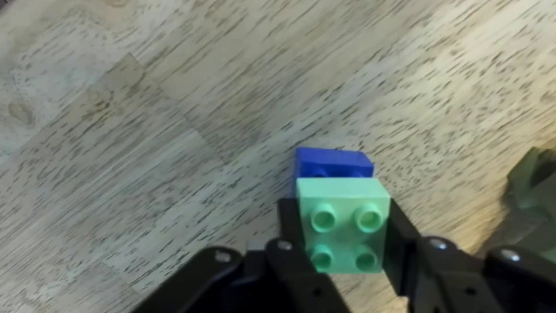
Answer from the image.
What's the range from the camera to the lime block near <344, 235> in cm? Return JSON.
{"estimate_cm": 15.2}
Camera distance of the blue block near <332, 161> in cm? Return JSON.
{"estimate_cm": 17.4}
Depth of the spot at <190, 157> from the viewer in cm? Return JSON.
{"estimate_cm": 18.8}
Where along the depth axis is the spot at <327, 194>, counting from the camera in cm? Return JSON.
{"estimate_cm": 15.0}
Looking at this photo, would you say the spot at <194, 132> is nearer to the camera than the spot at <351, 238>? Return JSON.
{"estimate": false}
Which has more distance from the camera: the spot at <406, 235> or the spot at <136, 161>? Return JSON.
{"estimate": "spot at <136, 161>"}
